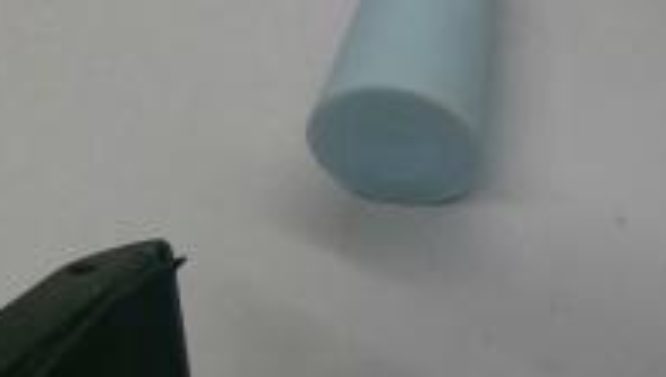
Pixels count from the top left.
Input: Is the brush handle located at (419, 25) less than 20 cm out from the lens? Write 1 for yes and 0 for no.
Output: 1
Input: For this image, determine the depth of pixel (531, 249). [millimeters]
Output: 130 mm.
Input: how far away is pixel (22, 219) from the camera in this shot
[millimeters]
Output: 158 mm.
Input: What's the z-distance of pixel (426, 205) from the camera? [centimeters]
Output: 14.0 cm.
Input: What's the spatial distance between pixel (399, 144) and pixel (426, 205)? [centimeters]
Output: 1.7 cm.
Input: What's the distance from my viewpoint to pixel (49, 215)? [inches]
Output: 6.2 in.
